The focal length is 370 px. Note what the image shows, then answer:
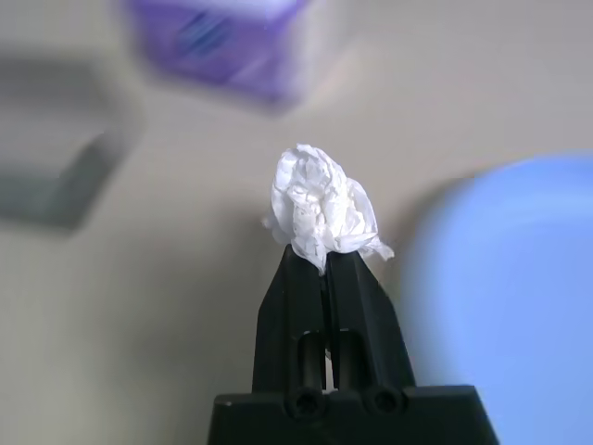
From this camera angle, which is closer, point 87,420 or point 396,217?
point 87,420

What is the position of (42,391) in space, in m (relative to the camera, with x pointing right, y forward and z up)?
(-0.098, 0.141, -0.067)

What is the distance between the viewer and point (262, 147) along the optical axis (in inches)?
8.36

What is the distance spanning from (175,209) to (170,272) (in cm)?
3.6

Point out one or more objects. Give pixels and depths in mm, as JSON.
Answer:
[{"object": "crumpled tissue", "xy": [320, 207], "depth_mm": 111}]

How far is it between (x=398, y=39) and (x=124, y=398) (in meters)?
0.28

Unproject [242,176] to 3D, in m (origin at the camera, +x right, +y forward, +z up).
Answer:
(-0.027, 0.201, 0.025)

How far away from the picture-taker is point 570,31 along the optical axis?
0.891 ft

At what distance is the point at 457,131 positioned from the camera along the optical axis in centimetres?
21.6

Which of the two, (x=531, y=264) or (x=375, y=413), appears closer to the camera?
(x=375, y=413)

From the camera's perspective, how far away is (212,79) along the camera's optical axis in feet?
0.79

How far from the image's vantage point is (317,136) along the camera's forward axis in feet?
0.71

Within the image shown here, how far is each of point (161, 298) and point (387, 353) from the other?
11.6cm

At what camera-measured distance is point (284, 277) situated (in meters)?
0.10

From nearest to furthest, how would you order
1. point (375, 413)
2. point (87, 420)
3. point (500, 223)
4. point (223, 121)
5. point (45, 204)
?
point (375, 413) → point (87, 420) → point (500, 223) → point (45, 204) → point (223, 121)

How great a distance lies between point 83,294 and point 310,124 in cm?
15.2

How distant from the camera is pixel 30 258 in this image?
0.574 ft

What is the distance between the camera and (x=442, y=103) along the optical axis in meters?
0.23
